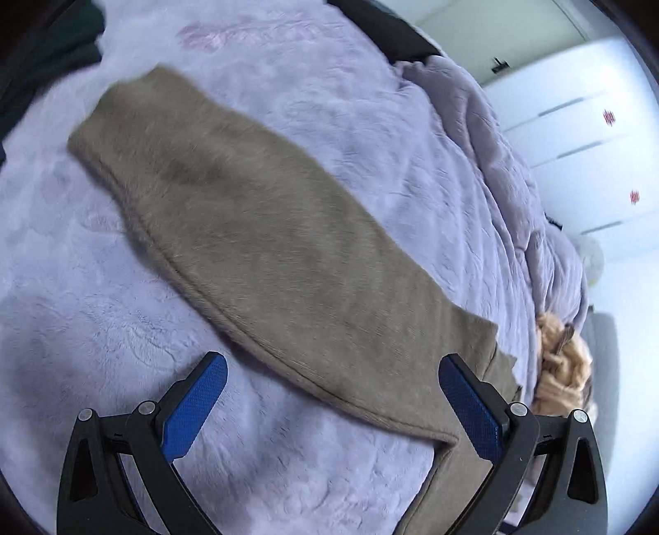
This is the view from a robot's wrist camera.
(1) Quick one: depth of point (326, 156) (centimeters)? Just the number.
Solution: 15.1
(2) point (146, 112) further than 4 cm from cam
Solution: Yep.
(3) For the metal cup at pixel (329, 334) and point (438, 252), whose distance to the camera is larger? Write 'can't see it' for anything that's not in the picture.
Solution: can't see it
